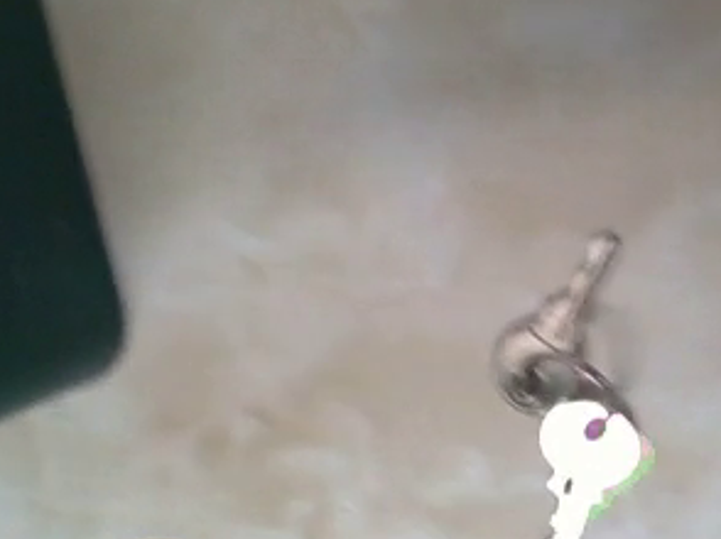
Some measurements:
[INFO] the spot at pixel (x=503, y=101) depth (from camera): 14.5 cm
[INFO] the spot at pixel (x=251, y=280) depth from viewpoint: 16.9 cm
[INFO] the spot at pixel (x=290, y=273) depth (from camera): 16.5 cm
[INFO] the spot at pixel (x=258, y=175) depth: 16.4 cm
